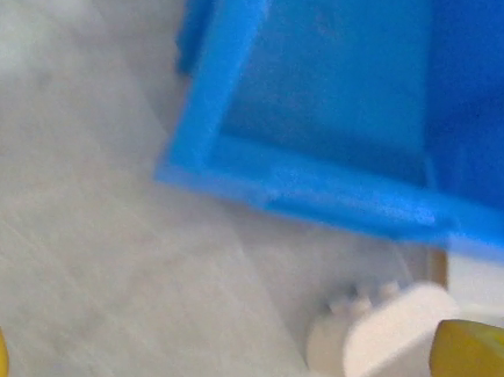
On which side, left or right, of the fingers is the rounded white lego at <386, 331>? right
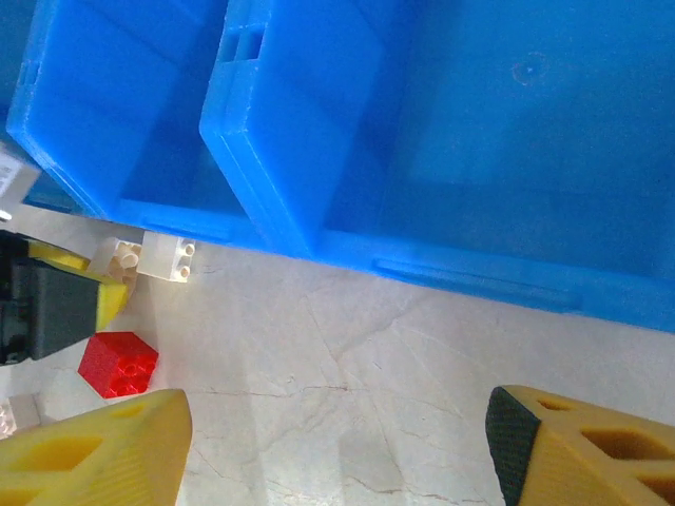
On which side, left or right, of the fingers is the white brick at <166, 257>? left
